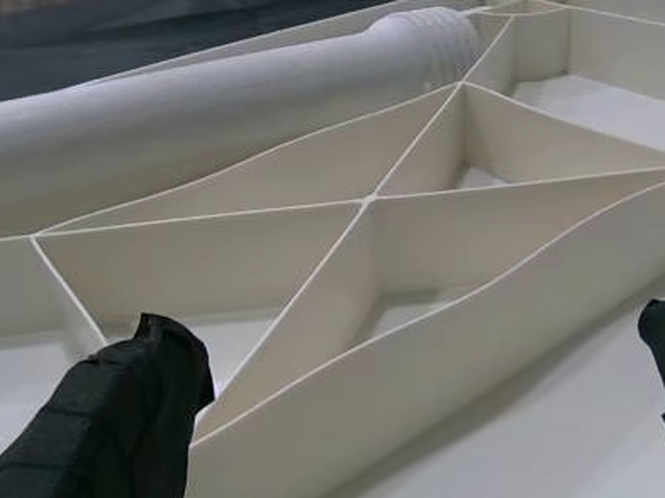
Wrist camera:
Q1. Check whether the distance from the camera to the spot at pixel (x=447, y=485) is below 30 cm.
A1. yes

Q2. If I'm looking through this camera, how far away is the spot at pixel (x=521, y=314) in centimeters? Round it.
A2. The spot at pixel (x=521, y=314) sits about 17 cm away.

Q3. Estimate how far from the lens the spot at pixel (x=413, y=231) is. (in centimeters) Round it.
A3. Close to 20 cm.

